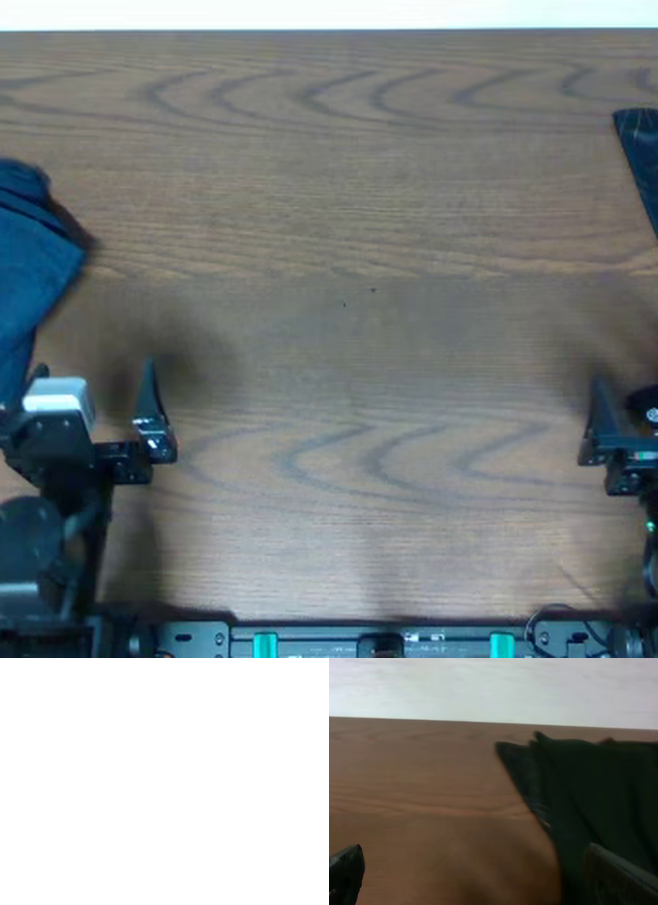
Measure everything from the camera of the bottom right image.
- How far ahead of the fingertips, in the direction they point, is the plain black garment at 610,796?
[A] 23.9 centimetres [B] 48.4 centimetres [C] 97.9 centimetres
- [A]
- Where does the plain black garment at 610,796 sit laterally compared with the fingertips?
[A] right 22.0 centimetres [B] left 22.0 centimetres
- [A]
